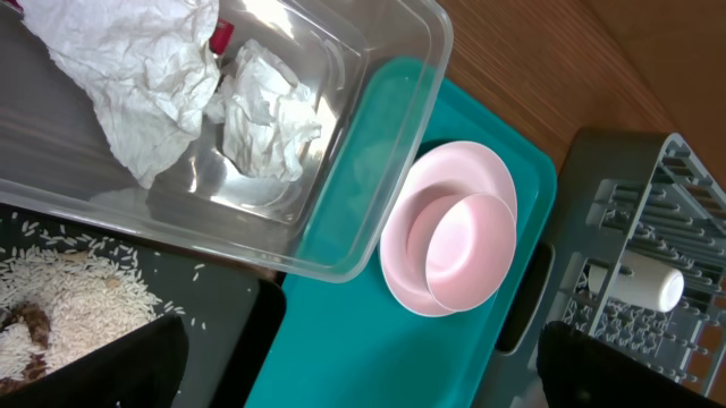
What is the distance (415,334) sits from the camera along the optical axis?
0.410 m

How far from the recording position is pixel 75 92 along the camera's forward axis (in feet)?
0.741

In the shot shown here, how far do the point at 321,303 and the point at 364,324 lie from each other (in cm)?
5.8

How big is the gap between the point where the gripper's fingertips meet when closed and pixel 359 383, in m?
0.325

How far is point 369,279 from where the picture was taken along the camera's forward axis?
14.35 inches

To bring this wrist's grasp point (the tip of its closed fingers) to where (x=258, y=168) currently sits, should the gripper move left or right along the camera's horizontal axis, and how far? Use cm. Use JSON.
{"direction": "left", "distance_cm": 7.5}

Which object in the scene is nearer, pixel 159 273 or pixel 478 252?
pixel 159 273

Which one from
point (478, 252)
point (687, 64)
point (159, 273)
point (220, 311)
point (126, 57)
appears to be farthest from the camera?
point (687, 64)

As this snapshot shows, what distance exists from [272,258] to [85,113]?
0.503ft

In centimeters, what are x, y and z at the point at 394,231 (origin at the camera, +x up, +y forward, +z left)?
(-2.6, 35.7, -2.9)

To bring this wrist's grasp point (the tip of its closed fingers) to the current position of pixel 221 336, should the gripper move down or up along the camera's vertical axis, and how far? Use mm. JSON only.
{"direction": "down", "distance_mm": 74}

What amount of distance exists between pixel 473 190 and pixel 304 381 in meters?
0.261

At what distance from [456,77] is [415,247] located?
17.9 cm

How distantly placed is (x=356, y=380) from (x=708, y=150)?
743mm

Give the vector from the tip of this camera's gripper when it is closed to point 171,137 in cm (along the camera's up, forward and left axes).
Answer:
(7.7, 14.0, 12.3)

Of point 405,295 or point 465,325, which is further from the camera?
point 465,325

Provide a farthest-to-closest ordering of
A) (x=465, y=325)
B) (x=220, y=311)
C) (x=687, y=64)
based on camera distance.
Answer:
(x=687, y=64) > (x=465, y=325) > (x=220, y=311)

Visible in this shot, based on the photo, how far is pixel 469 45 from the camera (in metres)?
0.377

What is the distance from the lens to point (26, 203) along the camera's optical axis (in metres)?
0.149

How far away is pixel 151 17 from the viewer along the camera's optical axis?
207 mm

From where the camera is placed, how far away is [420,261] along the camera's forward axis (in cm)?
34.3

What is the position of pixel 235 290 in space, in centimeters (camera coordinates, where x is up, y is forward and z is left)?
(-7.0, 30.1, 10.5)

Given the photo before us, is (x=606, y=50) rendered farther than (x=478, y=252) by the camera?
Yes

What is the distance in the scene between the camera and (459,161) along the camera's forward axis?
0.378m

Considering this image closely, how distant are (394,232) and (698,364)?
770 millimetres

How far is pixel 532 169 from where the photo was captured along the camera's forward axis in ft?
1.503

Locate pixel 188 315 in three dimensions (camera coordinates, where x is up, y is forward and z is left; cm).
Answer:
(-8.7, 28.6, 13.7)
